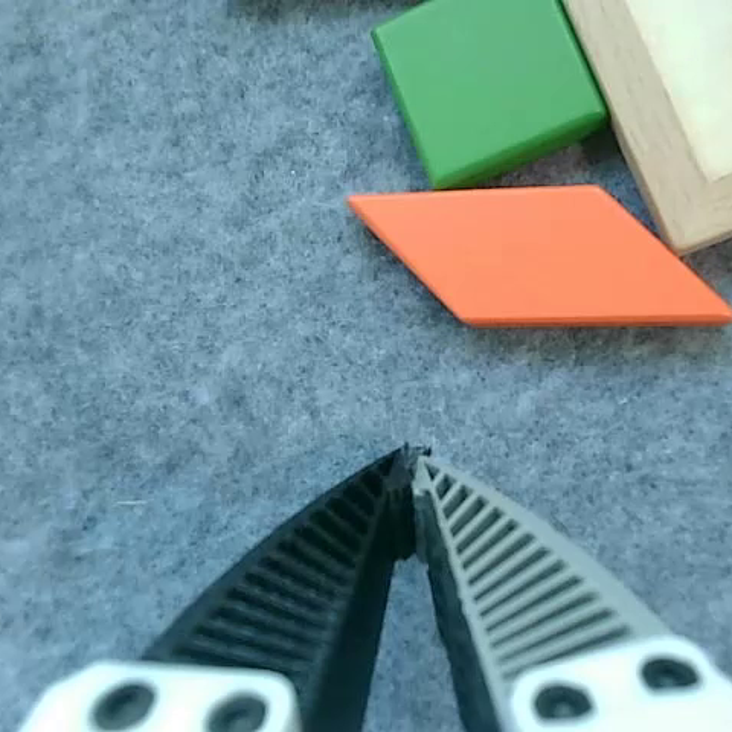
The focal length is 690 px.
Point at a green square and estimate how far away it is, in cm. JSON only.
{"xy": [487, 84], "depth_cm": 12.8}
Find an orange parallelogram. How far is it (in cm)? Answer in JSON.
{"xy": [545, 253], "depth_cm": 12.5}
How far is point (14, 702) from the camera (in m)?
0.150
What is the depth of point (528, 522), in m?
0.103
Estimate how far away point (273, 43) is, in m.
0.149
